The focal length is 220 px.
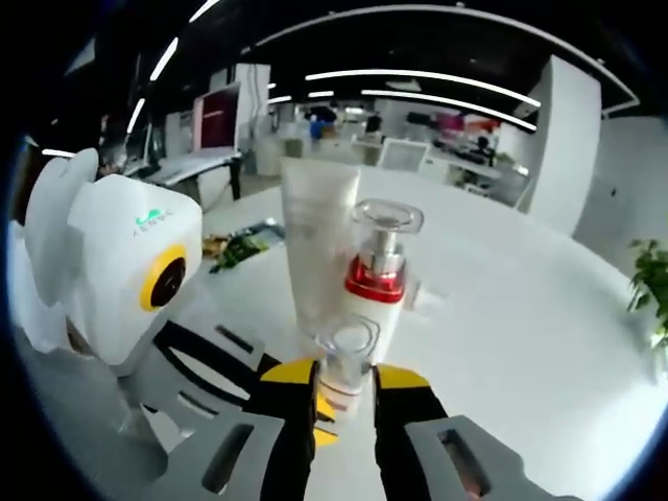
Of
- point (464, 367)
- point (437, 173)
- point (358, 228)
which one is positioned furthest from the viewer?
point (437, 173)

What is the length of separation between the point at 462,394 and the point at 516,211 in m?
0.94

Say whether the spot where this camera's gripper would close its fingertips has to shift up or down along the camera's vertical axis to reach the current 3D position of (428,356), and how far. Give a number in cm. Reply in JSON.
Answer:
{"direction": "down", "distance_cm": 5.2}

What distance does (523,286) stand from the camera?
1.081 feet

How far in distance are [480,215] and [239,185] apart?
896 mm

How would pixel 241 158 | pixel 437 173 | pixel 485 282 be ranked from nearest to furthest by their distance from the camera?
pixel 485 282 → pixel 241 158 → pixel 437 173

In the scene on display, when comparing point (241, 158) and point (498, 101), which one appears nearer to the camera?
point (241, 158)

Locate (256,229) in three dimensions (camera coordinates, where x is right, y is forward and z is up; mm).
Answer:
(-191, 434, 67)

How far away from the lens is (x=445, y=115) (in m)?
3.08

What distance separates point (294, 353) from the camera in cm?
21.6

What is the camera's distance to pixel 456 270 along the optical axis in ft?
1.18

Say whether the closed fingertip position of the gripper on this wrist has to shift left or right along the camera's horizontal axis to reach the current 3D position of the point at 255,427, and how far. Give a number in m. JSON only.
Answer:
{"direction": "left", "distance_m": 0.038}

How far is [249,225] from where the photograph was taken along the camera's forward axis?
451 mm

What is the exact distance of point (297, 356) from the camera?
0.697 ft

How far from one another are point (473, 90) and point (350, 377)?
4769mm

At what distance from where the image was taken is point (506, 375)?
7.40 inches

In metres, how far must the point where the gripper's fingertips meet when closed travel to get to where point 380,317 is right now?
0.02

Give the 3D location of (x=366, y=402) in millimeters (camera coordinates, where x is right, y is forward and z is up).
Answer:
(18, 176, -132)

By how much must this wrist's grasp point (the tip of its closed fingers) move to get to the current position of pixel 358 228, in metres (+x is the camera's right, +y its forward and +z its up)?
(-0.005, 0.000, 0.075)

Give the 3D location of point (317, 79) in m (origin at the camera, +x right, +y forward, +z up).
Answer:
(-0.586, 3.264, 3.585)

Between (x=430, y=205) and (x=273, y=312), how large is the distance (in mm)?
565

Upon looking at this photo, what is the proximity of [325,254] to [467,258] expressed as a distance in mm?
358

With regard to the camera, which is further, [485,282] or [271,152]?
[271,152]

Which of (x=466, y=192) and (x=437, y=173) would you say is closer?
(x=466, y=192)

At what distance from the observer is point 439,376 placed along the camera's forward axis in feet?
0.65

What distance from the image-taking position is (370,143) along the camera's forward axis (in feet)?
7.90

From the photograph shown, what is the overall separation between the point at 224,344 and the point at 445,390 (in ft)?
0.67
